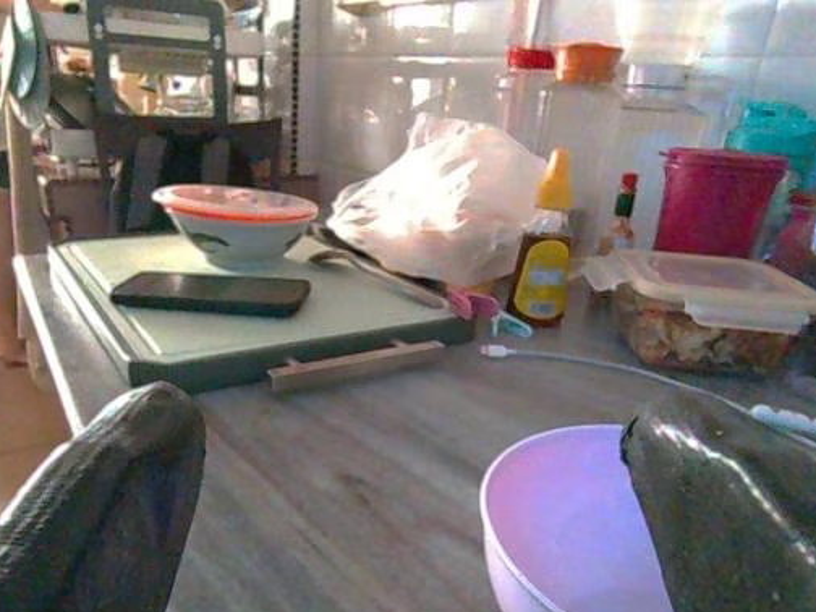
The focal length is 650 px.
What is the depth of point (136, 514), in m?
0.07
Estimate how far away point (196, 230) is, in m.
0.62
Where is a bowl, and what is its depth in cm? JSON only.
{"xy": [238, 225], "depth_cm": 60.4}
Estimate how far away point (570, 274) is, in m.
0.59
